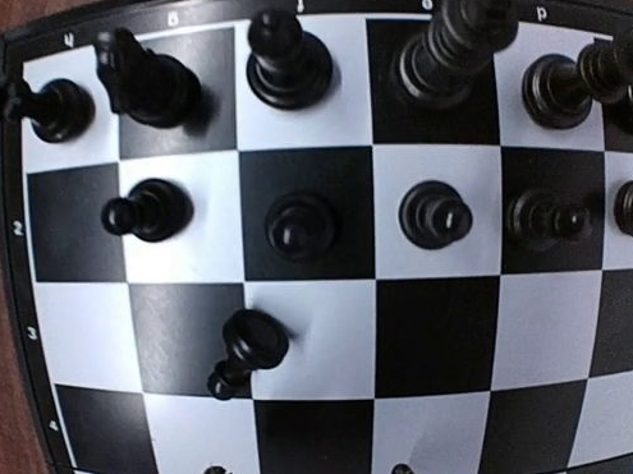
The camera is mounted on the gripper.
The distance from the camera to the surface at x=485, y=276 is 4.0 inches.
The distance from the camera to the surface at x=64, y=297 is 4.2 inches.
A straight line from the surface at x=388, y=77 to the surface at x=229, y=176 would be 1.7 inches long.
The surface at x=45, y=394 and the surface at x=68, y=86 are 3.6 inches apart.
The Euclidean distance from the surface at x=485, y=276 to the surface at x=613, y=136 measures 2.1 inches.
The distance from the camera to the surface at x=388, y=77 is 3.8 inches.
